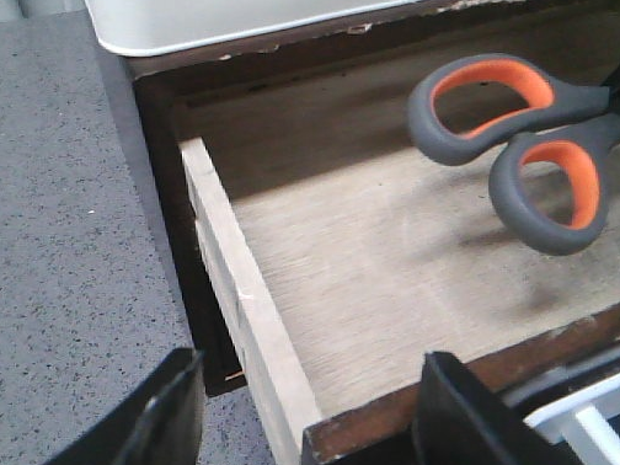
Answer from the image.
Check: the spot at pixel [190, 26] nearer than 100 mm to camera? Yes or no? No.
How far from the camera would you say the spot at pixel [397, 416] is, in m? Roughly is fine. Roughly 0.14 m.
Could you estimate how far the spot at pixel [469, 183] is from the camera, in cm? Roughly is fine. Roughly 28 cm.
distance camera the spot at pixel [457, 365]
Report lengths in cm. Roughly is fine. Somewhere near 10 cm.
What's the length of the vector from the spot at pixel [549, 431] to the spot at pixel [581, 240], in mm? Around 60 mm.
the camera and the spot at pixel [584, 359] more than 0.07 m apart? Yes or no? Yes.
